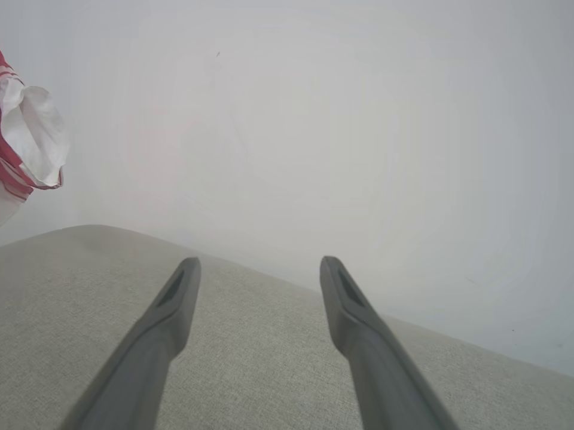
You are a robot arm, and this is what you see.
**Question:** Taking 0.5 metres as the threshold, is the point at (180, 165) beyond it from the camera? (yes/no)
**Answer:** Yes.

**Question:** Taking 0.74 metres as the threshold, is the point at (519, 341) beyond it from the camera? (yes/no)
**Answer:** No.

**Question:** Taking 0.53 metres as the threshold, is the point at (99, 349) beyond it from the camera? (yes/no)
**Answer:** No.

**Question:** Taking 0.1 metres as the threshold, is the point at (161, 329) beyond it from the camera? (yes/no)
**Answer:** No.

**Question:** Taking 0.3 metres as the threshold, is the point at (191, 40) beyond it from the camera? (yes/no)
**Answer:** Yes.

